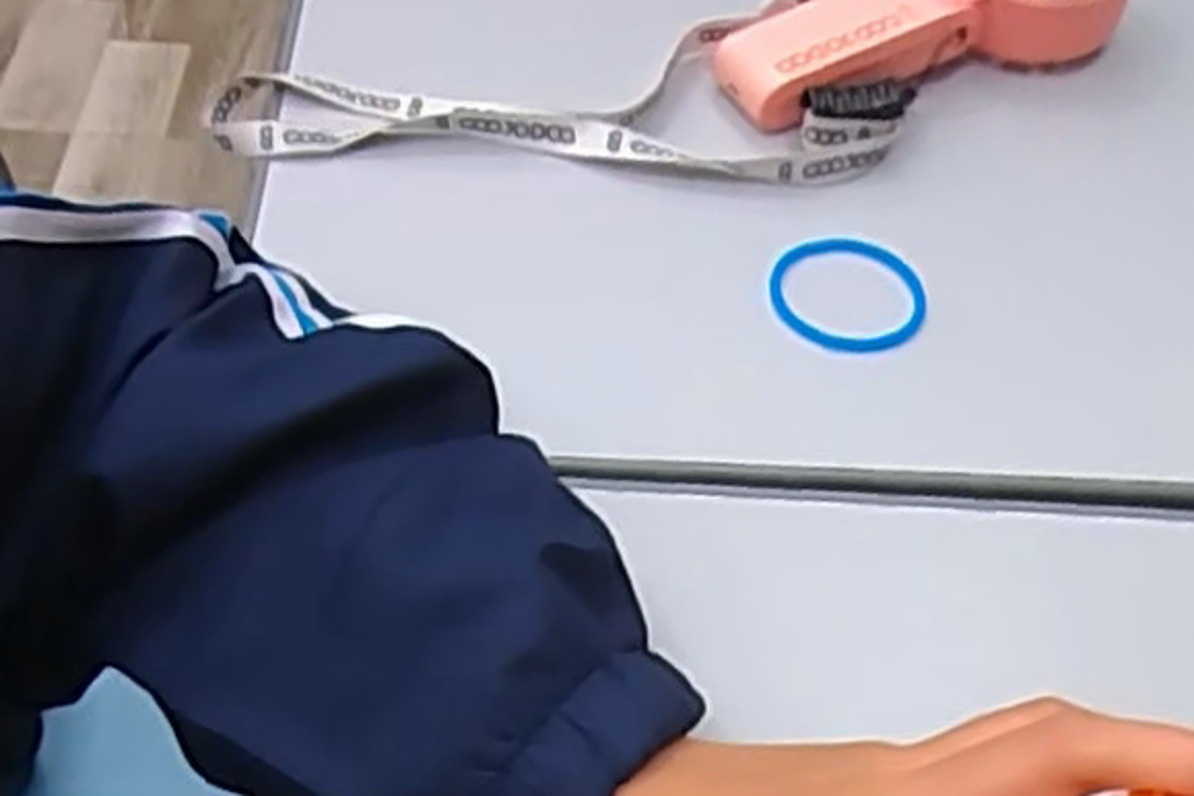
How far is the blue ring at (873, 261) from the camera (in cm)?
50.9
